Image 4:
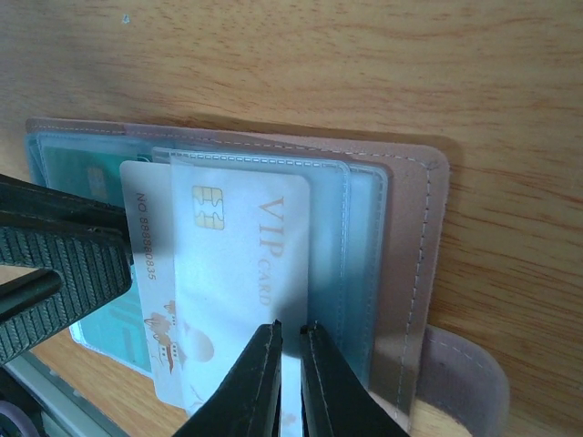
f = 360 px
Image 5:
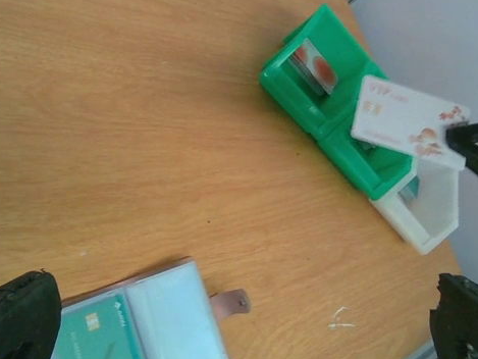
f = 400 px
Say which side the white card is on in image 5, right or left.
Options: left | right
right
